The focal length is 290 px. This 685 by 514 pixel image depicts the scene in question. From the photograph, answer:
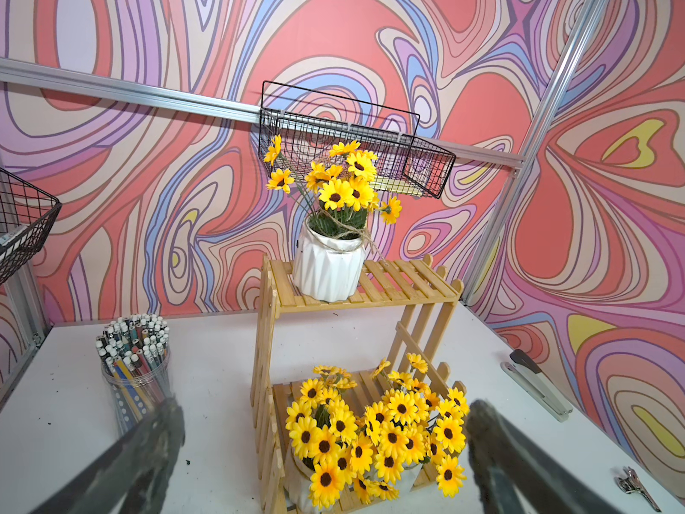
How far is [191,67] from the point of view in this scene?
495 millimetres

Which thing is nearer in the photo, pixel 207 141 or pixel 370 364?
pixel 207 141

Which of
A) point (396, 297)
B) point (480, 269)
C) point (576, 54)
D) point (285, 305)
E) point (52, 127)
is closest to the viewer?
point (285, 305)

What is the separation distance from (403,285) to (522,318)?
65.9cm

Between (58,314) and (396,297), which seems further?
(58,314)

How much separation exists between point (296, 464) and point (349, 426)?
0.10 metres

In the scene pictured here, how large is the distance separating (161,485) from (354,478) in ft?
1.06

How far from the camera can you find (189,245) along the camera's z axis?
632mm

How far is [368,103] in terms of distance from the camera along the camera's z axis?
60.9 cm

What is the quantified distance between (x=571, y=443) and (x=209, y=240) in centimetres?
86.8

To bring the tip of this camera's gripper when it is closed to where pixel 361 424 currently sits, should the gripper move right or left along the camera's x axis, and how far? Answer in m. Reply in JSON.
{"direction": "right", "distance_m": 0.030}

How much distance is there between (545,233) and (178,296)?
99.1 cm

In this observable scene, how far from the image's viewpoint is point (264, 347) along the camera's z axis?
0.39 meters

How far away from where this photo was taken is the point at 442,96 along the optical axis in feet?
2.39

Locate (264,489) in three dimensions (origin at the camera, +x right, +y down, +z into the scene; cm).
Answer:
(-10.8, 29.7, 38.8)

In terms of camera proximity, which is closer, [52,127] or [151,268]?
[52,127]

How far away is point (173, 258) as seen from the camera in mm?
629

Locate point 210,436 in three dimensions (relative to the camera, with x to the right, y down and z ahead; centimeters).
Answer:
(-21.9, 27.8, 46.0)

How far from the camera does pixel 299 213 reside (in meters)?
0.72

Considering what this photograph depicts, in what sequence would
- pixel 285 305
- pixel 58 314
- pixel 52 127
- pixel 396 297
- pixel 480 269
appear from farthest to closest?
pixel 480 269 > pixel 58 314 > pixel 52 127 > pixel 396 297 > pixel 285 305

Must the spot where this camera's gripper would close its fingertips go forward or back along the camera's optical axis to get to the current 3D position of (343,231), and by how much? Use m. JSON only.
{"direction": "forward", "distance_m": 0.244}

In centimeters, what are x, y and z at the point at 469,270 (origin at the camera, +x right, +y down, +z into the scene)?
(45.0, 4.5, 107.3)

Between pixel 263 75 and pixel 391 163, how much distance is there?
1.170 ft

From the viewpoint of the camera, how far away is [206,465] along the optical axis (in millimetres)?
425

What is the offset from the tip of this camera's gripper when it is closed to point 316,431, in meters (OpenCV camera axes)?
(-0.022, 0.134, 0.227)

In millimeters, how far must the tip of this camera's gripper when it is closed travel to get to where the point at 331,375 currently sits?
313

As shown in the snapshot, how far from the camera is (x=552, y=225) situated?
32.66 inches
